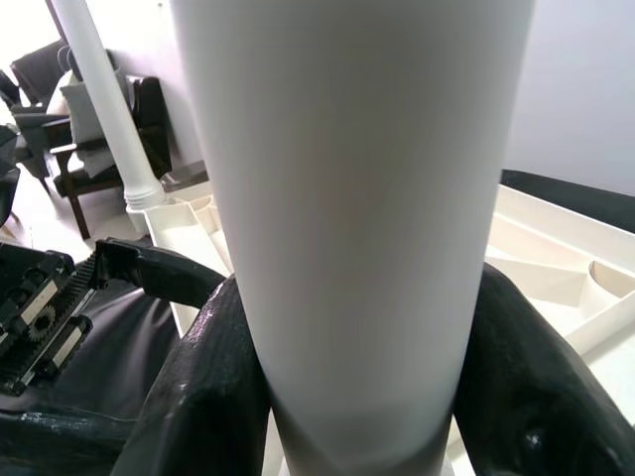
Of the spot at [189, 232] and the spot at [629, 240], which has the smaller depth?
The spot at [629, 240].
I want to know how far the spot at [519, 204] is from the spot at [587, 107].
Around 9.3 inches.
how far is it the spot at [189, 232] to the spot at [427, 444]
Around 15.0 inches.
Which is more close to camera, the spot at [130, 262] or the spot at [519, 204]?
The spot at [130, 262].
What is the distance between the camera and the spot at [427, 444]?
Around 2.5 inches.
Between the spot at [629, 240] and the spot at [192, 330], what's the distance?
Around 12.4 inches.
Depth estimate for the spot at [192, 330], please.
Around 2.6 inches.
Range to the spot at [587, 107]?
Around 18.6 inches.
